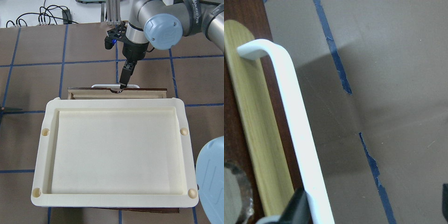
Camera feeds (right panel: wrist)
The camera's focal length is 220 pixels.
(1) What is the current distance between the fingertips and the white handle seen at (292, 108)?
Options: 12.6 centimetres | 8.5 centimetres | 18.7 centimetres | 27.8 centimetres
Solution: 8.5 centimetres
